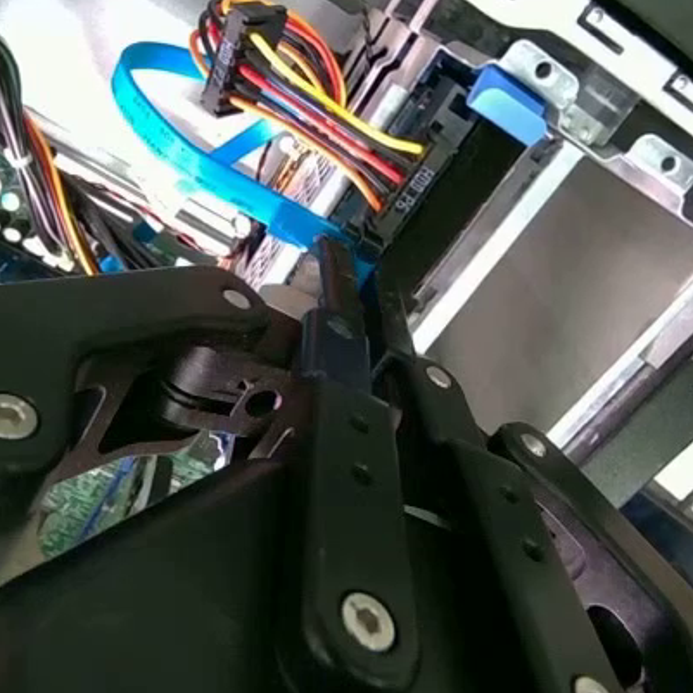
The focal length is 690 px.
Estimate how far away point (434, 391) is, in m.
0.122
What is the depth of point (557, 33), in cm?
12.5
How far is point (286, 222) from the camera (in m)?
0.165
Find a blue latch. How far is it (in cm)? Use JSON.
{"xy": [500, 99], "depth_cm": 13.6}
